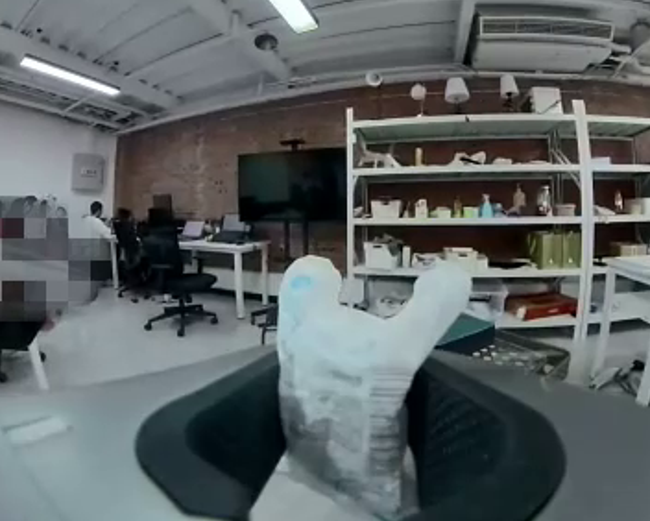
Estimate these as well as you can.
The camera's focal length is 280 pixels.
Under 5.2 m from the camera, the surface at (x=141, y=213)?
(A) Yes
(B) No
Answer:
(A)
i need the depth for the surface at (x=373, y=180)
(A) 1.35 m
(B) 2.72 m
(C) 0.67 m
(D) 5.49 m
Answer:
(B)
Can you tell how far the surface at (x=290, y=0) is from the camera?
(A) 1.34 m
(B) 2.85 m
Answer:
(A)
Quick one: depth of the surface at (x=396, y=104)?
(A) 1.74 m
(B) 2.56 m
(C) 3.77 m
Answer:
(B)
Where along the depth axis is the surface at (x=272, y=326), counting from the camera?
(A) 3.61 m
(B) 2.52 m
(C) 1.75 m
Answer:
(C)
The surface at (x=351, y=220) is how far from the camera?
(A) 2.28 m
(B) 4.05 m
Answer:
(A)
What's the z-distance of the surface at (x=303, y=80) from the camera?
(A) 2.74 m
(B) 4.31 m
Answer:
(A)
How far off is the surface at (x=141, y=213) from the surface at (x=290, y=0)?
(A) 1.18 m
(B) 4.00 m
(C) 1.77 m
(D) 2.66 m
Answer:
(B)
